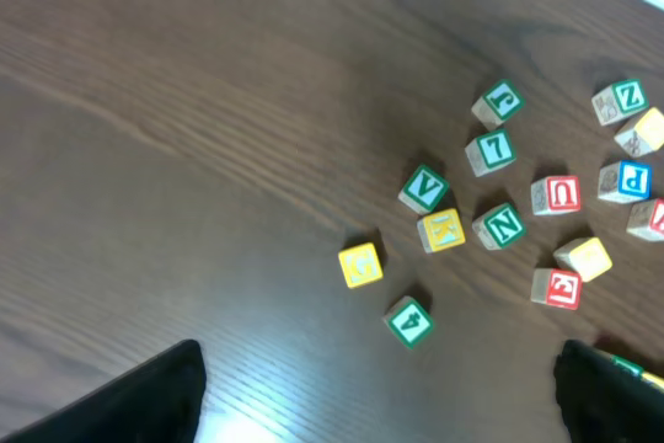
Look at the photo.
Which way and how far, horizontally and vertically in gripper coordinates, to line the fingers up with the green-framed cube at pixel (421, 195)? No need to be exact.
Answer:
The in-plane displacement from the gripper axis to the green-framed cube at pixel (421, 195) amounts to 0.04 m to the right and 0.06 m down.
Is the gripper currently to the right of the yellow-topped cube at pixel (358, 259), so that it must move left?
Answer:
Yes
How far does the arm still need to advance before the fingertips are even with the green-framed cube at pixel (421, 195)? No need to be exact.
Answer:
I'd say 0.24 m.
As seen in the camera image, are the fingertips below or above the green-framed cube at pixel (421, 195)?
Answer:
The fingertips appear below the green-framed cube at pixel (421, 195) in the camera image.
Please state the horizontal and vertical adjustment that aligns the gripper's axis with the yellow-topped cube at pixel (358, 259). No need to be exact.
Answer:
Shift 0.01 m to the left and 0.10 m down.
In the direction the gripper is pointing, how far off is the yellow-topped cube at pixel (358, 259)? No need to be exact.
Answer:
About 0.21 m along the axis.
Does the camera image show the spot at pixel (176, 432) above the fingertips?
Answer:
No.
